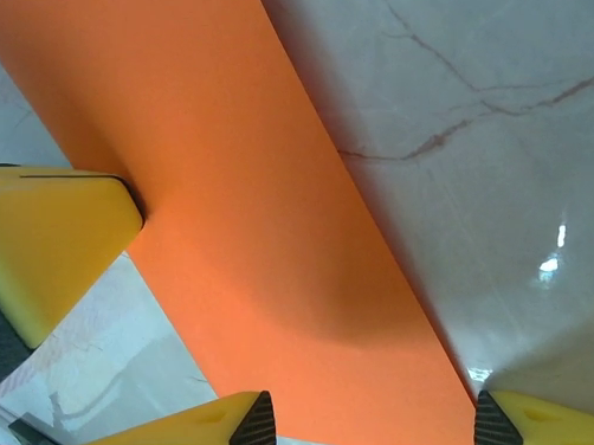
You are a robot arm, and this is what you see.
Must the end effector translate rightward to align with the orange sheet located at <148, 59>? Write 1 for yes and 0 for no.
0

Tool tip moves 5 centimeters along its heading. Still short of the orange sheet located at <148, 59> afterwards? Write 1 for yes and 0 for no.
0

